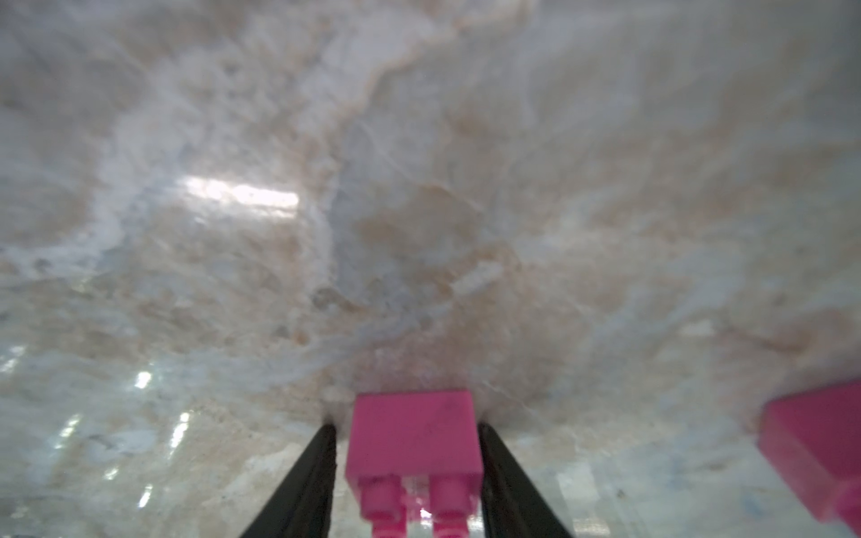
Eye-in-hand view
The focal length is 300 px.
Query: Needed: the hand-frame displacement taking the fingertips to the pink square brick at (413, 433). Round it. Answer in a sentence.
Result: The hand-frame displacement from the fingertips to the pink square brick at (413, 433) is 0 centimeters to the left, 2 centimeters up and 1 centimeter back.
